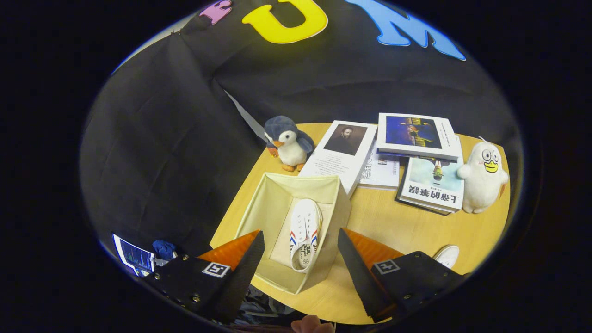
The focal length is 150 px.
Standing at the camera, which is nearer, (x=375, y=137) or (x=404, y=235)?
(x=404, y=235)

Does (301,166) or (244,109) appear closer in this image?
(301,166)

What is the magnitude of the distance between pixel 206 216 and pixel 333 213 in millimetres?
1055

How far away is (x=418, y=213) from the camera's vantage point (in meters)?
0.292

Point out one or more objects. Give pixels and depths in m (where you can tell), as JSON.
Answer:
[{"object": "white duck plush", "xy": [482, 177]}, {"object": "open cream fabric storage box", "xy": [273, 204], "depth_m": 0.404}, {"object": "penguin plush", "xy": [287, 144], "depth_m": 0.459}]

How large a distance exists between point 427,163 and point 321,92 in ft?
1.755

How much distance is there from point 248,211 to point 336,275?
0.299m

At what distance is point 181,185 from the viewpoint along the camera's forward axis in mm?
767

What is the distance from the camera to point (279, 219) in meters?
0.426

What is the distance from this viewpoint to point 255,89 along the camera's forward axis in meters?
0.727

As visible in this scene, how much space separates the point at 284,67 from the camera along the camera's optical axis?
0.521 m

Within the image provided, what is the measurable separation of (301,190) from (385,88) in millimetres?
509

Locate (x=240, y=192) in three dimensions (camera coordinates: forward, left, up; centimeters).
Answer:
(66.5, 28.3, -10.5)

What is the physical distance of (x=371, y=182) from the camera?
1.245ft

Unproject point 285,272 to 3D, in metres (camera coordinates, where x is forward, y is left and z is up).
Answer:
(0.302, 0.039, -0.287)

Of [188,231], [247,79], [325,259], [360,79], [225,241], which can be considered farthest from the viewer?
[188,231]

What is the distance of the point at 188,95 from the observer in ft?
2.096

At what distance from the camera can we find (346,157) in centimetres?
41.9
